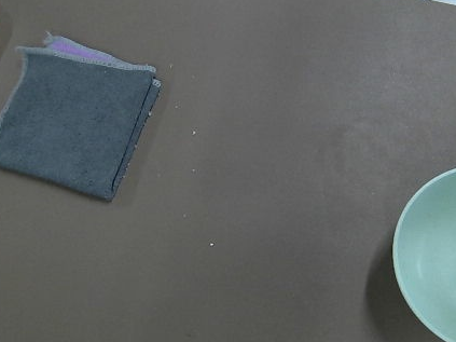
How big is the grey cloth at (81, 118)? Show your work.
Actual size ≈ 12.4 cm
Opposite edges: (11, 96), (138, 136)
Size in the image = sqrt((138 - 11)^2 + (136 - 96)^2) = 133 px
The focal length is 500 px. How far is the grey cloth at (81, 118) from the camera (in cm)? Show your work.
Distance = focal length * actual size / size in the image = 500 * 12.4 / 133 = 46.6 cm
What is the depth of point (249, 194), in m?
0.427
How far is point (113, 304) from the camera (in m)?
0.413
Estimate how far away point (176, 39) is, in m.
0.467
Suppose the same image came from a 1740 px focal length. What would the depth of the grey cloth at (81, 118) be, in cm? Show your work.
Distance = focal length * actual size / size in the image = 1740 * 12.4 / 133 = 162.2 cm
